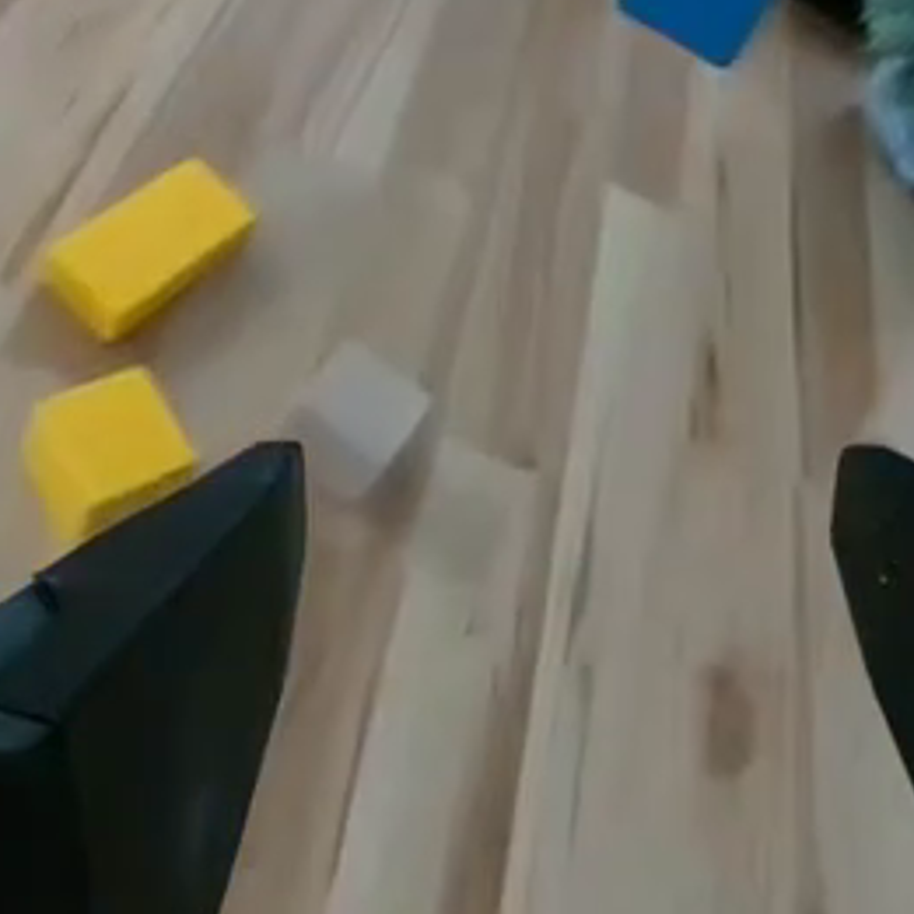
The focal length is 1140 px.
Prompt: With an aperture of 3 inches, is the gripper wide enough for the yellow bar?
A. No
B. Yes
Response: B.

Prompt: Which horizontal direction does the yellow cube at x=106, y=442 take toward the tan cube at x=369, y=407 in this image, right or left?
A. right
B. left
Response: A.

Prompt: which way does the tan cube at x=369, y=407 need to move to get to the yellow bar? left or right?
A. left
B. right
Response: A.

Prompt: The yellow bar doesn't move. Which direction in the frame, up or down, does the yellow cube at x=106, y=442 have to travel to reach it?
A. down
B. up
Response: B.

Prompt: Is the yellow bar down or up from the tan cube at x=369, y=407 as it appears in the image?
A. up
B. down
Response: A.

